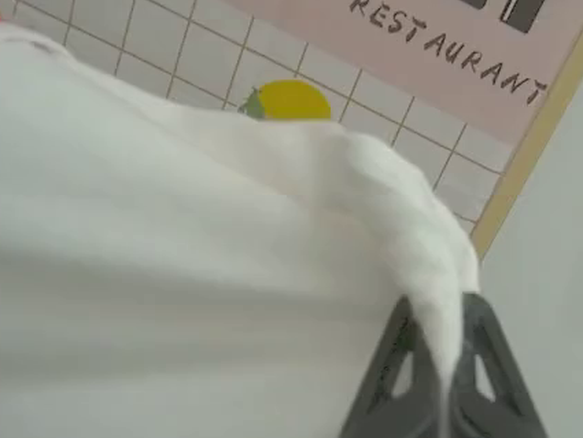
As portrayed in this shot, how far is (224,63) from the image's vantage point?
615mm

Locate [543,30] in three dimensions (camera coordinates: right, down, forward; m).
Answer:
(0.207, -0.155, 0.535)

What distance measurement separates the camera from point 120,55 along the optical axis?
635mm

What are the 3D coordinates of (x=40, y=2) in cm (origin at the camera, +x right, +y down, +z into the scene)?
(-21.2, -18.7, 63.8)

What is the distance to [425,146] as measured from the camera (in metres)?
0.590

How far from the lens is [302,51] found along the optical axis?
1.944ft

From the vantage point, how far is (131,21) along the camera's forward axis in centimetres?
62.3

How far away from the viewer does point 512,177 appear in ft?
1.906

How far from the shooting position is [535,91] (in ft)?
1.814

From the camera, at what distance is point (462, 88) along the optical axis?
1.862 ft

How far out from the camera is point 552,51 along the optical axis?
0.539 meters
